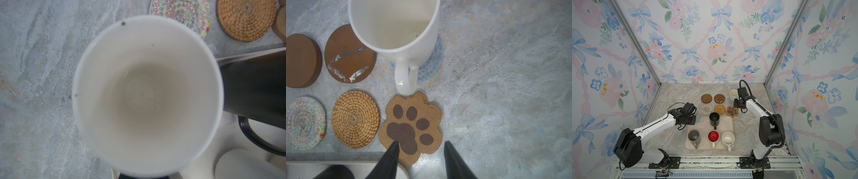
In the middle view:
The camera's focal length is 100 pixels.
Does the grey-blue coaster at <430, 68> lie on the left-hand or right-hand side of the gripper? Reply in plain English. To reach the grey-blue coaster at <430, 68>, the hand has to go right.
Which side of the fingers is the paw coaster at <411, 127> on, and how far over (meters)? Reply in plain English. In the left-right direction, the paw coaster at <411, 127> is displaced from the claw by 0.016 m to the left.
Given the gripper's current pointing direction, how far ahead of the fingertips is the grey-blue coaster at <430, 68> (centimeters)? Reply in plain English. In the gripper's forward direction, the gap from the tips to the grey-blue coaster at <430, 68> measures 11.4 cm.
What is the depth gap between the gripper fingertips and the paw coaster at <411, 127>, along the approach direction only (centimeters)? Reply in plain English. The paw coaster at <411, 127> lies ahead of the gripper tips, along the gripper axis, by 7.3 cm.
